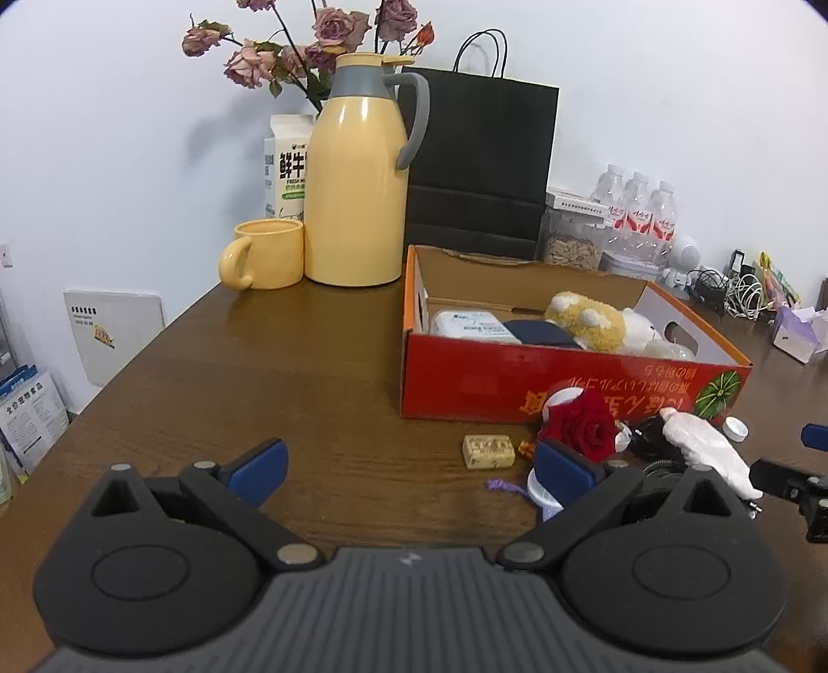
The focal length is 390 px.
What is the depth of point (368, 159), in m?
0.432
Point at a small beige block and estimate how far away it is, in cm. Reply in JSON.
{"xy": [484, 452], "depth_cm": 24.3}
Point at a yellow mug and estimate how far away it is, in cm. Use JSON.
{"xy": [265, 255], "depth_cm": 46.0}
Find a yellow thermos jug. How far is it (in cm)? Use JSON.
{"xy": [360, 152], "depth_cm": 42.7}
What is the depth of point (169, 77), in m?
0.565
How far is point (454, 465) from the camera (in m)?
0.246
